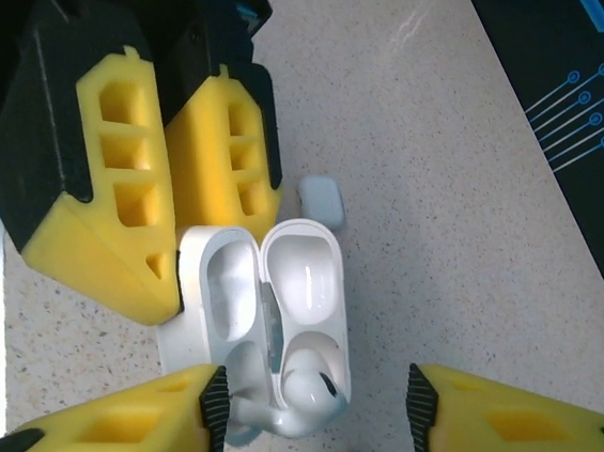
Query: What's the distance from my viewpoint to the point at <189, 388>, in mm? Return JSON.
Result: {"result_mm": 77}
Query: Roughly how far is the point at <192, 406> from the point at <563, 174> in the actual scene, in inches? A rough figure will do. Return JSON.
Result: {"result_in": 28}
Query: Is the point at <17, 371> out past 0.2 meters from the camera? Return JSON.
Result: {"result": true}
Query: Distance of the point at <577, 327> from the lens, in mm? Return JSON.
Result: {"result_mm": 525}
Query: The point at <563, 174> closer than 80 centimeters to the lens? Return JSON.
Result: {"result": true}
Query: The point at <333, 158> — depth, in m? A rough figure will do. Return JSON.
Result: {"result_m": 0.48}
